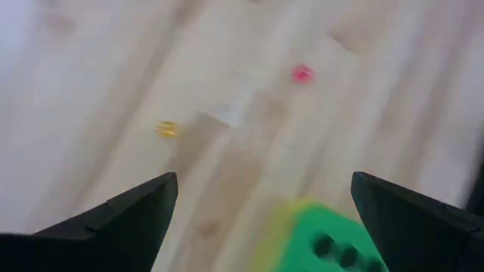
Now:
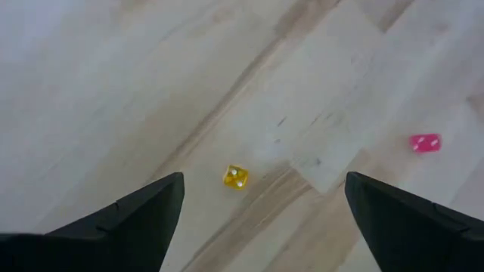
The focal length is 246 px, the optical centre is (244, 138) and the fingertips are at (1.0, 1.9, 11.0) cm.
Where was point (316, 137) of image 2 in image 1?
[221, 90]
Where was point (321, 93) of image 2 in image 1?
[217, 57]
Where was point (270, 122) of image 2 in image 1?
[184, 87]
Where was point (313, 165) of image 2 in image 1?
[225, 112]
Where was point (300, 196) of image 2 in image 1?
[220, 137]
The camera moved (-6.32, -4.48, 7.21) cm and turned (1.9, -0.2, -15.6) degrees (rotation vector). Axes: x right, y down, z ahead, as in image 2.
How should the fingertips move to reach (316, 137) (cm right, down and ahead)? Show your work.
Same point in image 1: (221, 90)
Lens distortion: small
Corrected for the turn = (221, 90) rotated by (-1.9, 0.2, 15.6) degrees = (235, 94)
Shift in x = 235 - 316 = -81 px
Pixels from centre = 235 - 244 = -9 px
Depth = (focal length * move right - pixels from centre * move ahead) / shift = (246 * (-6.32) - (-9) * 7.21) / (-81) = (-1554.72 - (-64.89)) / (-81) = -1489.83 / (-81) = 18.4 cm
Right of the camera = (x - centre x) * depth / focal length = (316 - 244) * 18.4 / 246 = 5.4 cm
Down from the camera = (y - centre y) * depth / focal length = (137 - 138) * 18.4 / 246 = -0.1 cm
From the fingertips = (right, down, depth) - fingertips = (5.4, -0.1, 18.4) - (1.0, 1.9, 11.0) = (4.4, -2.0, 7.4) cm
Between the fingers? no
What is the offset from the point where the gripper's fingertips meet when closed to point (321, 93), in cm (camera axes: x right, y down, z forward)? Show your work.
Same point in image 1: (217, 57)
Lens distortion: small
Corrected for the turn = (217, 57) rotated by (-1.9, 0.2, 15.6) degrees = (240, 62)
Shift in x = 240 - 321 = -81 px
Pixels from centre = 240 - 244 = -4 px
Depth = (focal length * move right - pixels from centre * move ahead) / shift = (246 * (-6.32) - (-4) * 7.21) / (-81) = (-1554.72 - (-28.84)) / (-81) = -1525.88 / (-81) = 18.8 cm
Right of the camera = (x - centre x) * depth / focal length = (321 - 244) * 18.8 / 246 = 5.9 cm
Down from the camera = (y - centre y) * depth / focal length = (93 - 138) * 18.8 / 246 = -3.4 cm
From the fingertips = (right, down, depth) - fingertips = (5.9, -3.4, 18.8) - (1.0, 1.9, 11.0) = (4.9, -5.3, 7.8) cm
Between the fingers? no
